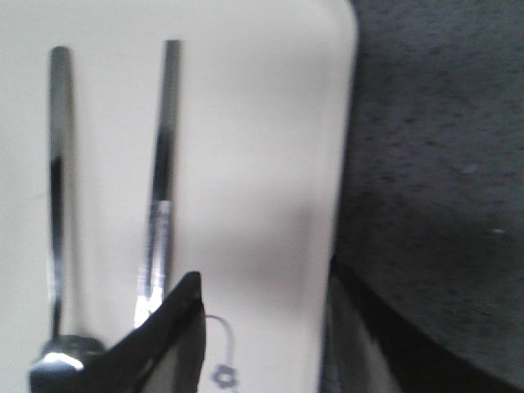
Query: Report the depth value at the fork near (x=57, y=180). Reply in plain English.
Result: That's 19 cm.
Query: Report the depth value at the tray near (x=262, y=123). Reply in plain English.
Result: That's 19 cm.
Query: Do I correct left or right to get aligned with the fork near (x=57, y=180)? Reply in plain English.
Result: Left.
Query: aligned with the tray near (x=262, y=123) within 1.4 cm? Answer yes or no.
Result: No.
